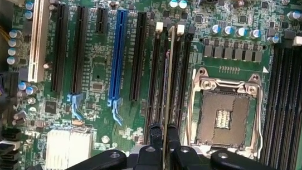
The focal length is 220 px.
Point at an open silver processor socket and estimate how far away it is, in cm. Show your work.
Position in the image: (224, 112)
Opposite edges: (187, 108), (260, 117)
Apparent size = sqrt((260 - 187)**2 + (117 - 108)**2) = 74 px
True size ~ 7.7 cm
Distance = focal length * true size / apparent size = 220 * 7.7 / 74 = 22.9 cm
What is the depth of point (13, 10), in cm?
22.6
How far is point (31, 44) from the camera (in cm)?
21.3
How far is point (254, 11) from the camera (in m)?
0.224
